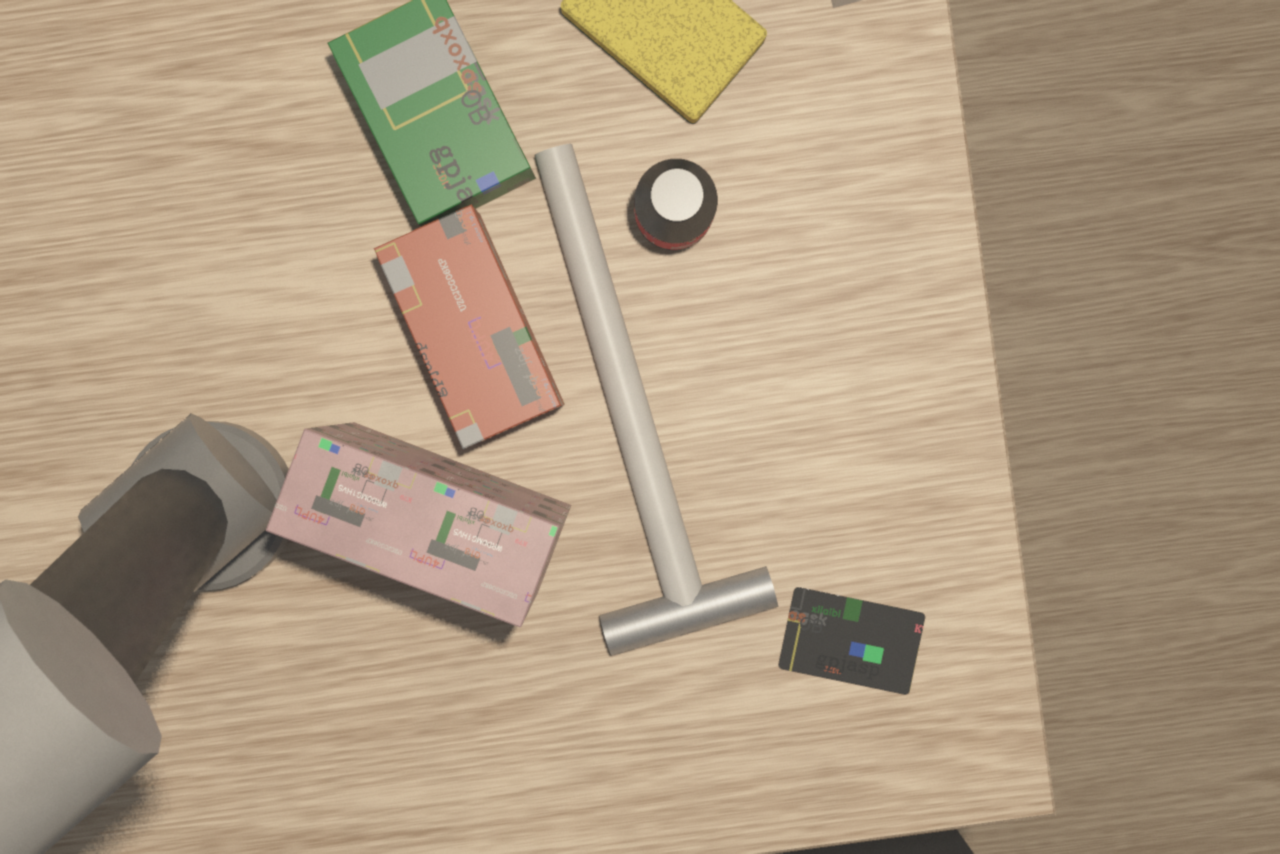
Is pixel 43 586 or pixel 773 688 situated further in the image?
pixel 773 688

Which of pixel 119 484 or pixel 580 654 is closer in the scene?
pixel 119 484

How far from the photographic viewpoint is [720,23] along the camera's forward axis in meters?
1.345

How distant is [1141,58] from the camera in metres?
2.189

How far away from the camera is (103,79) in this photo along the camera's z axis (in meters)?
1.377

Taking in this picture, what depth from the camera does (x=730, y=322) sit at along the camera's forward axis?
4.527 feet

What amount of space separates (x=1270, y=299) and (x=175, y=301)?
48.84 inches

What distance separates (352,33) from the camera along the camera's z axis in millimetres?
1305

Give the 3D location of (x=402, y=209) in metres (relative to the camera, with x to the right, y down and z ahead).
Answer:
(-0.151, -0.138, 1.378)

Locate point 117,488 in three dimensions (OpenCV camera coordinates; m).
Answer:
(-0.303, 0.036, 1.257)

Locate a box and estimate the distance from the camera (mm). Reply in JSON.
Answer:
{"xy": [469, 326], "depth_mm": 1307}

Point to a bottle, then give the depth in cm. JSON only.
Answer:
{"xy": [675, 204], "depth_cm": 125.9}

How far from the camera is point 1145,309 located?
2194 millimetres

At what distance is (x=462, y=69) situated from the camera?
1305 mm

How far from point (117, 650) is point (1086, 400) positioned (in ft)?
4.907

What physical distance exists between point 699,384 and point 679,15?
0.232m

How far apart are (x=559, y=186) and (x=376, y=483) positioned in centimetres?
27.0

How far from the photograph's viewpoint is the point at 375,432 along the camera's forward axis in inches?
53.52

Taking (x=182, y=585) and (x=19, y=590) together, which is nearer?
(x=19, y=590)
